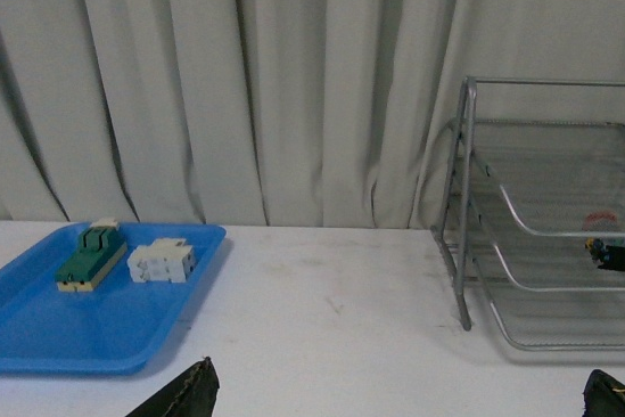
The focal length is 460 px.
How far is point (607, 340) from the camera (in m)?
0.518
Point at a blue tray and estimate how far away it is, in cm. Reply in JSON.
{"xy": [34, 332], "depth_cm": 51.6}
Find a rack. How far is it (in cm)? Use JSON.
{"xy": [462, 206], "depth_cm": 54.5}
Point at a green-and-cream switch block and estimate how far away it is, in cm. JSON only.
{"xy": [89, 253], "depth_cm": 61.1}
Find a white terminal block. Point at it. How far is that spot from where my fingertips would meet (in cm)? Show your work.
Where the fingertips would meet: at (392, 365), depth ≈ 10.2 cm
White terminal block: at (162, 260), depth ≈ 58.6 cm
Forward = object depth - fingertip depth = 58.6 - 10.2 = 48.4 cm
Right of the fingertips ≈ -25.5 cm
Down from the fingertips ≈ -3.4 cm
Distance = √(forward² + right² + down²) = √(48.4² + (-25.5)² + (-3.4)²) = 54.8 cm
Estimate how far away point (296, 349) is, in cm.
49.8
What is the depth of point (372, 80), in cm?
61.0
